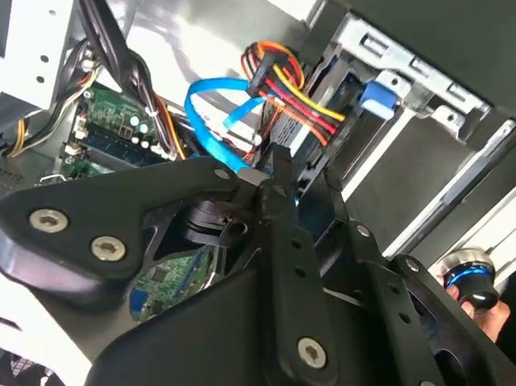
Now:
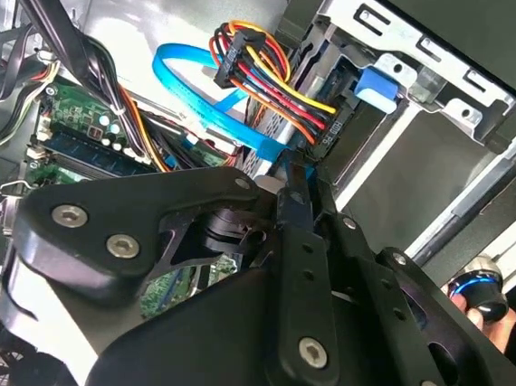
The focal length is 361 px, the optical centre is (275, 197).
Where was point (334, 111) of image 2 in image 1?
[343, 119]
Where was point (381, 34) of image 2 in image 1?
[381, 56]
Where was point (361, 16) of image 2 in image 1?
[365, 43]
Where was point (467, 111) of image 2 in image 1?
[452, 116]
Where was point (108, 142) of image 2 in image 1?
[137, 140]
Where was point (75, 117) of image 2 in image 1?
[108, 117]
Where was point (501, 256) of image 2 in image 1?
[494, 248]
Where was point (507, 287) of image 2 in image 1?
[499, 279]
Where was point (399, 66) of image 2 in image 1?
[396, 80]
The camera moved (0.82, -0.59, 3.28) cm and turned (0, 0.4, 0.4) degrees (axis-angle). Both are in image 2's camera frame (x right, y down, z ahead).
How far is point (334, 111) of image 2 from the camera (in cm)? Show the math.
In image 1: (343, 119)
Lens distortion: small
Corrected for the turn = (343, 119) rotated by (0, -0.4, -0.4) degrees = (340, 119)
Shift in y = 119 - 111 = 8 px, too small to triangulate
Estimated depth ≈ 15.0 cm
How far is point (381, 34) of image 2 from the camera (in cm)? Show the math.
In image 1: (381, 56)
Lens distortion: small
Corrected for the turn = (381, 56) rotated by (0, -0.4, -0.4) degrees = (377, 56)
Shift in y = 56 - 34 = 22 px
Pixels from centre = 56 - 197 = -141 px
Depth = (focal length · move down - pixels from centre · move ahead) / shift = (361 · (-0.59) - (-141) · 3.28) / 22 = (-212.99 - (-462.48)) / 22 = 249.49 / 22 = 11.3 cm
